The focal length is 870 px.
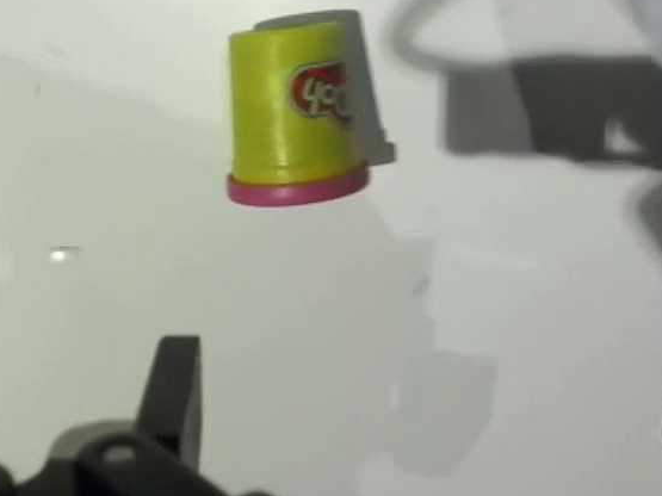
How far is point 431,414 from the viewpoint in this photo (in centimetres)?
38.1

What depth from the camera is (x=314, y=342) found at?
0.372 metres

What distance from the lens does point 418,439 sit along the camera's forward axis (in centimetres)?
38.8

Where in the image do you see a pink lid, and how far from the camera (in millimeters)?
[297,193], 286 millimeters

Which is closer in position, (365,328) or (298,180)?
(298,180)

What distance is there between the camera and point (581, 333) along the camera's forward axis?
352 millimetres

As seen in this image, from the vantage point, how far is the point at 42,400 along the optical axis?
0.415 meters

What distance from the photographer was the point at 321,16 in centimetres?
30.8

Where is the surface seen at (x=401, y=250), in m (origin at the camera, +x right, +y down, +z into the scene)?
(0.027, 0.001, 0.346)

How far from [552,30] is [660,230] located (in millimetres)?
85

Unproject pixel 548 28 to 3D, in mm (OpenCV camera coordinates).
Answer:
(72, -74, 300)

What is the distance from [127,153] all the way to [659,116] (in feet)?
0.647

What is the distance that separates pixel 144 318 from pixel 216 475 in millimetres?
89

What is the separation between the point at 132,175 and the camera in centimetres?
34.9

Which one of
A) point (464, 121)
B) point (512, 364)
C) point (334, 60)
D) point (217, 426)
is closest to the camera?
point (334, 60)

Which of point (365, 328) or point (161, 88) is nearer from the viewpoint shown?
point (161, 88)

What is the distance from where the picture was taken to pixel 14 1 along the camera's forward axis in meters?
0.324

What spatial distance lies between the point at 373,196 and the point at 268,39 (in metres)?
0.085
